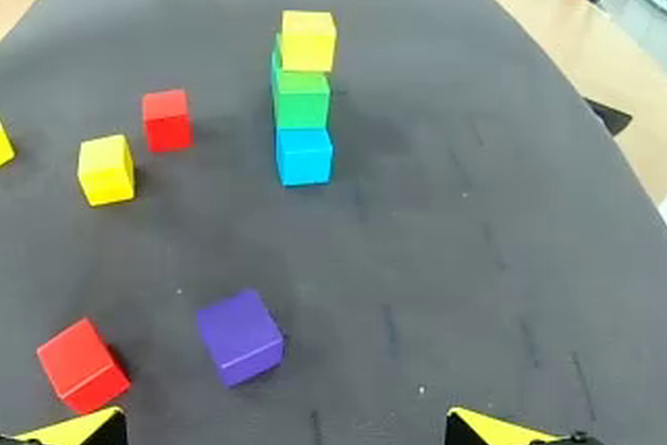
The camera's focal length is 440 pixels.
Suppose wrapping paper unrolled sideways across the frame reached the purple cube at pixel (244, 339) first and the red cube at pixel (84, 371) second. Which edge, left or right, did it start at? Right.
Sweeping a sheet leftward across the whole view, which ends up covered last: the purple cube at pixel (244, 339) or the red cube at pixel (84, 371)? The red cube.
